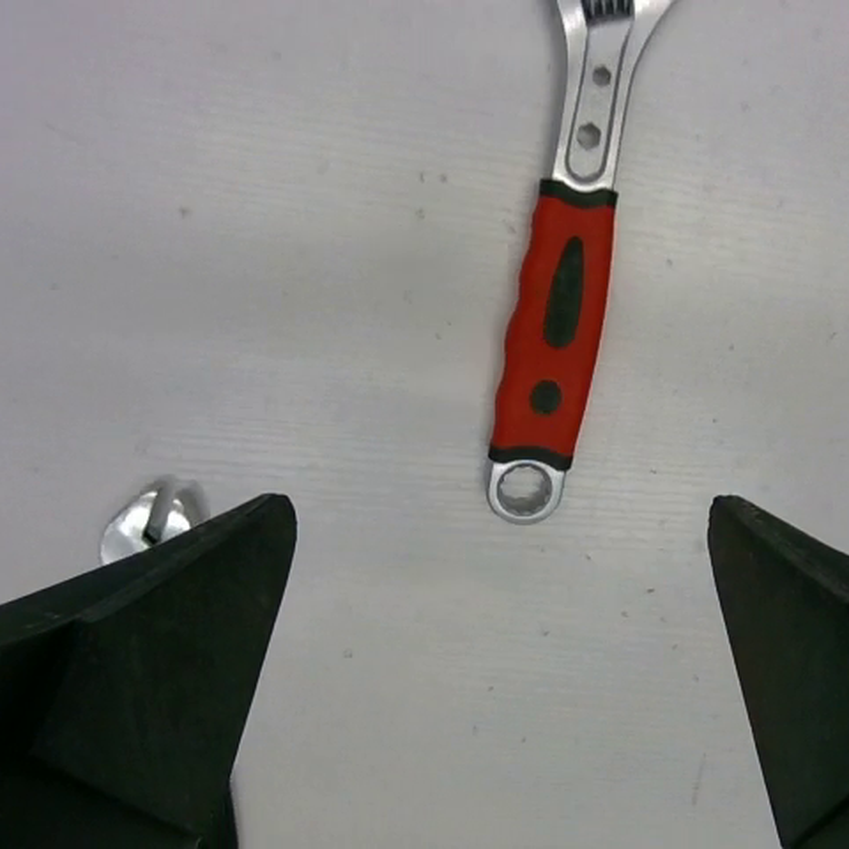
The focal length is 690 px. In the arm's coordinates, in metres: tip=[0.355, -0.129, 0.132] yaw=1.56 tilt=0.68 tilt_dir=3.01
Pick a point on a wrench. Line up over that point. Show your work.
Wrench: at (556, 338)
Going straight down, the gripper lands at: (479, 407)
Error right in the image ≈ 0.029 m
Error up in the image ≈ 0.028 m
Image right, in the arm's axes = (cos(yaw), sin(yaw)) = (cos(1.56), sin(1.56)) = (0.011, 1.000)
Image up, in the arm's axes = (-sin(yaw), cos(yaw)) = (-1.000, 0.011)
Move = error right · image right + error up · image up = 0.029 · (0.011, 1.000) + 0.028 · (-1.000, 0.011) = (-0.028, 0.029) m
New position = tip + move = (0.355, -0.129) + (-0.028, 0.029) = (0.327, -0.100) m
Distance to move = √((-0.028)² + 0.029²) = 0.040 m
Lined up to begin with (within 0.02 m)? 0.040 ≥ 0.02, so no
